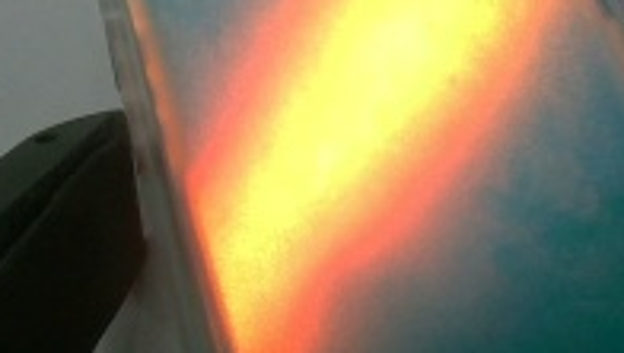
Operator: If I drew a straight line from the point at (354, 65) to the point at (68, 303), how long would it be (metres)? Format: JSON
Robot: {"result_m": 0.051}
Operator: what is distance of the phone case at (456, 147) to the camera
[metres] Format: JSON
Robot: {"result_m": 0.099}
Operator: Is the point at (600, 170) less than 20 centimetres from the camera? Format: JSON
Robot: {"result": true}
